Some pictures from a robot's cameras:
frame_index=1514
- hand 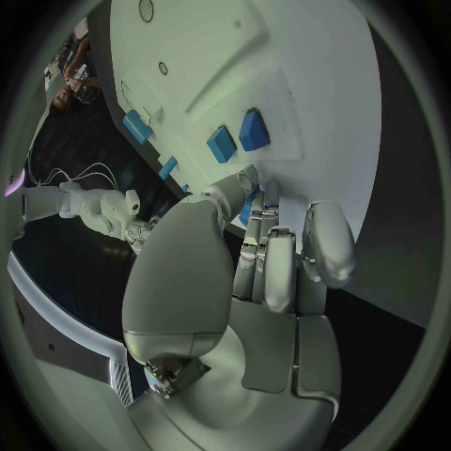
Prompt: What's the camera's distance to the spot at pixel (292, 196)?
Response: 125 mm from the camera.

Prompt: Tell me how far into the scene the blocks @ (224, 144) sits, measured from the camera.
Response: I'd estimate 106 mm.

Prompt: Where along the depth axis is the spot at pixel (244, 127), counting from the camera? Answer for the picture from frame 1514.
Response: It's roughly 78 mm from the lens.

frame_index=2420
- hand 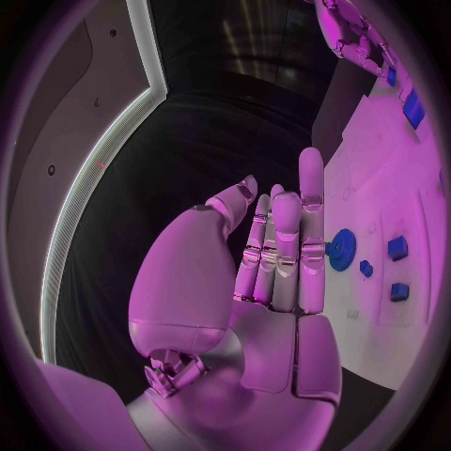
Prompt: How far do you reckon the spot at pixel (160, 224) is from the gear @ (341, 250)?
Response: About 845 mm apart.

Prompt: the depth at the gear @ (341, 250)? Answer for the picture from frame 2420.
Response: I'd estimate 157 mm.

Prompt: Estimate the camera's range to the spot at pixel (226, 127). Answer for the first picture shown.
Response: Maybe 102 mm.

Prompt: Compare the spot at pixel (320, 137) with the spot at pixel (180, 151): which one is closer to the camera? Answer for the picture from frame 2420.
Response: The spot at pixel (320, 137) is nearer the lens.

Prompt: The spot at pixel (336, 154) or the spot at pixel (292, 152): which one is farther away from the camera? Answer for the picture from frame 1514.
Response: The spot at pixel (292, 152), it's more distant.

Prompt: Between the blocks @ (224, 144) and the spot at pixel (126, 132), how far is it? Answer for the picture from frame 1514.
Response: Estimated: 623 mm.

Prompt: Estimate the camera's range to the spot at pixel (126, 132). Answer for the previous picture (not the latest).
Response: It's about 417 mm away.

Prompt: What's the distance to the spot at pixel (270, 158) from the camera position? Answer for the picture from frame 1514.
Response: About 101 mm.

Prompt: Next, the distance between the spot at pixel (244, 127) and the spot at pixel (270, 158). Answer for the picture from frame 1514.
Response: Close to 35 mm.

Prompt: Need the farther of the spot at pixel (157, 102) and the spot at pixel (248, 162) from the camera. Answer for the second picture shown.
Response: The spot at pixel (157, 102).

